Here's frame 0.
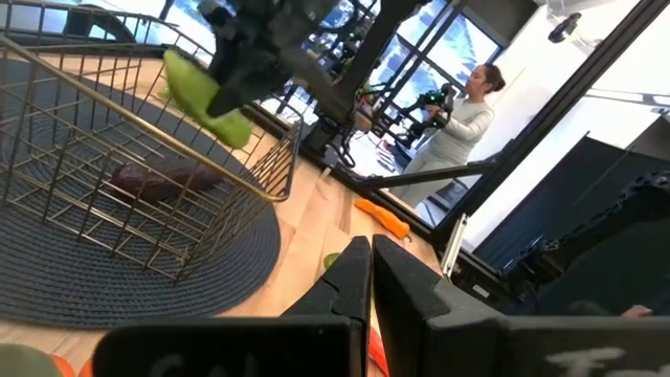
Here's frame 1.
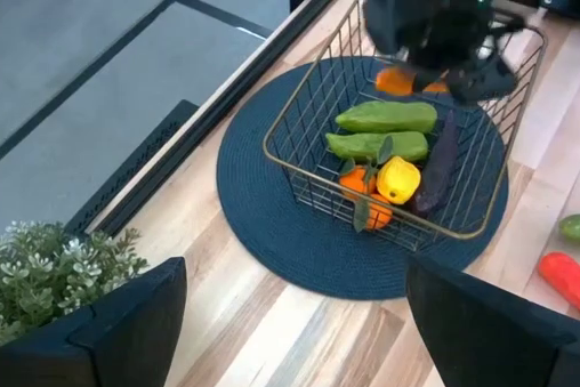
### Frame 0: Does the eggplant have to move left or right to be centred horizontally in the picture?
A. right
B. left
A

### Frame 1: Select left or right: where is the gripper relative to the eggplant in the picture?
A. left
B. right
A

